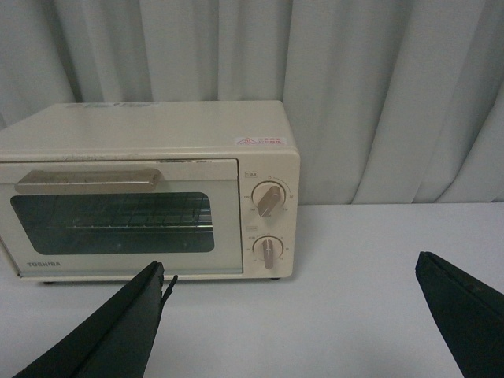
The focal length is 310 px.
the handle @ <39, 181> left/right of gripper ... left
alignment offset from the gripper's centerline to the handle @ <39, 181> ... 21.0 centimetres left, then 6.9 centimetres down
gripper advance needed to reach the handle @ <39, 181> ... 18.4 centimetres
